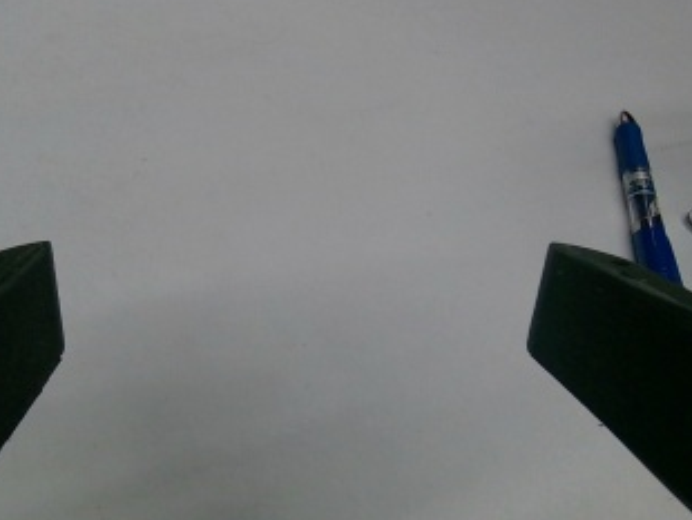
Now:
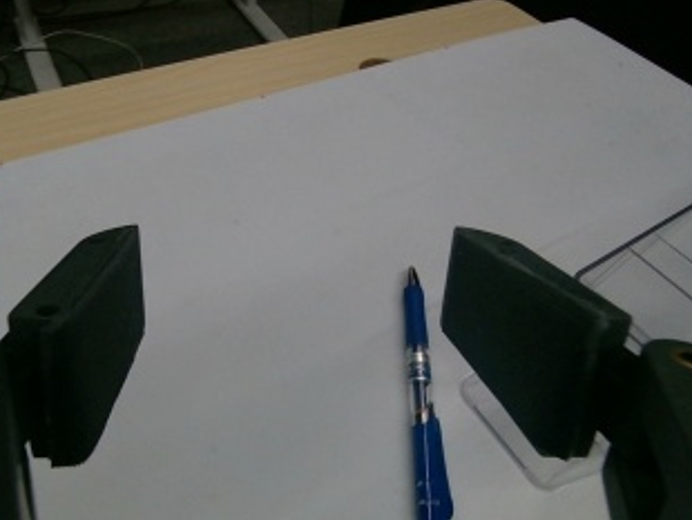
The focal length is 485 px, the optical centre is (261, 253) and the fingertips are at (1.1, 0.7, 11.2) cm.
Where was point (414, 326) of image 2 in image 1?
[632, 155]
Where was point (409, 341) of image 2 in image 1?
[624, 166]
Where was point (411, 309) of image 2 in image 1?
[627, 142]
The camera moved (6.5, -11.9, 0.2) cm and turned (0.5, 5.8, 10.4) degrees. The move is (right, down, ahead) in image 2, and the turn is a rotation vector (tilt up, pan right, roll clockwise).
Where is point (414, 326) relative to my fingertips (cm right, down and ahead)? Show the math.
Same point in image 1: (632, 155)
Lens distortion: small
Corrected for the turn = (632, 155) rotated by (-0.5, -5.8, -10.4) degrees = (538, 109)
Shift in y = 109 - 326 = -217 px
Pixels from centre = 109 - 253 = -144 px
Depth = (focal length * move down - pixels from centre * move ahead) / shift = (485 * (-11.9) - (-144) * 0.2) / (-217) = (-5771.5 - (-28.8)) / (-217) = -5742.7 / (-217) = 26.5 cm
Right of the camera = (x - centre x) * depth / focal length = (414 - 261) * 26.5 / 485 = 8.4 cm
Down from the camera = (y - centre y) * depth / focal length = (326 - 253) * 26.5 / 485 = 4.0 cm
Offset = (right, down, depth) - fingertips = (8.4, 4.0, 26.5) - (1.1, 0.7, 11.2) = (7.3, 3.3, 15.3) cm
Would closing now pinch that exact spot? no
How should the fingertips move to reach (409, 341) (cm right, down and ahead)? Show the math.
Same point in image 1: (624, 166)
Lens distortion: small
Corrected for the turn = (624, 166) rotated by (-0.5, -5.8, -10.4) degrees = (533, 120)
Shift in y = 120 - 341 = -221 px
Pixels from centre = 120 - 253 = -133 px
Depth = (focal length * move down - pixels from centre * move ahead) / shift = (485 * (-11.9) - (-133) * 0.2) / (-221) = (-5771.5 - (-26.6)) / (-221) = -5744.9 / (-221) = 26.0 cm
Right of the camera = (x - centre x) * depth / focal length = (409 - 261) * 26.0 / 485 = 7.9 cm
Down from the camera = (y - centre y) * depth / focal length = (341 - 253) * 26.0 / 485 = 4.7 cm
Offset = (right, down, depth) - fingertips = (7.9, 4.7, 26.0) - (1.1, 0.7, 11.2) = (6.8, 4.0, 14.8) cm
Would closing now pinch that exact spot? no
